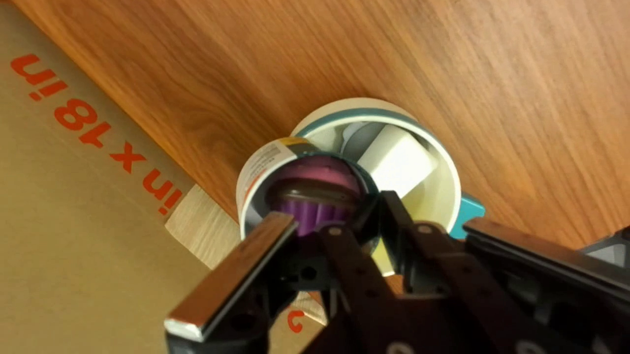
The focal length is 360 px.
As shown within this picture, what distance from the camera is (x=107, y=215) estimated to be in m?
0.264

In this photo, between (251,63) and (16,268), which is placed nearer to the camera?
(16,268)

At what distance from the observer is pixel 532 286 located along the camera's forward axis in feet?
0.346

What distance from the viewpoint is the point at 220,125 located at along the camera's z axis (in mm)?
283

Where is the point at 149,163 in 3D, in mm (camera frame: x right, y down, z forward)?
(-143, -11, 313)

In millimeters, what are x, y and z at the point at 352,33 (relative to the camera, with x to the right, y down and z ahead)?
(27, -99, 249)

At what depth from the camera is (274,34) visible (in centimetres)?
25.2

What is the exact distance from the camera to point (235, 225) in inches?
14.08

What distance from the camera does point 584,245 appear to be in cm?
32.0

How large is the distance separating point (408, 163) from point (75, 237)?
0.747ft

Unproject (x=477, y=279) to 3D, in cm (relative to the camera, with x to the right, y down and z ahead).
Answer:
(4.2, 2.7, 9.3)

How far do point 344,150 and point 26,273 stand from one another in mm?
218

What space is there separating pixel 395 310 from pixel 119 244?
0.241m

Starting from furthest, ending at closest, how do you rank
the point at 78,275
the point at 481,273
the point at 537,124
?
the point at 537,124 > the point at 78,275 > the point at 481,273

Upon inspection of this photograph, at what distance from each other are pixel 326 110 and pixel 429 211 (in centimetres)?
10.7

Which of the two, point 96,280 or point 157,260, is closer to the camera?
point 96,280

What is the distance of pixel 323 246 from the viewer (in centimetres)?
11.5

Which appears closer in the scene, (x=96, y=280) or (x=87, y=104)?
(x=96, y=280)

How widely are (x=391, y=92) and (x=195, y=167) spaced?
169 mm

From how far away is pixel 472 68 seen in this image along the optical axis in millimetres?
256

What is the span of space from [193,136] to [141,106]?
4.4 centimetres

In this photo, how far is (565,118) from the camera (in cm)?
26.8

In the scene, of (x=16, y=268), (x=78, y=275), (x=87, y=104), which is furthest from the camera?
(x=87, y=104)
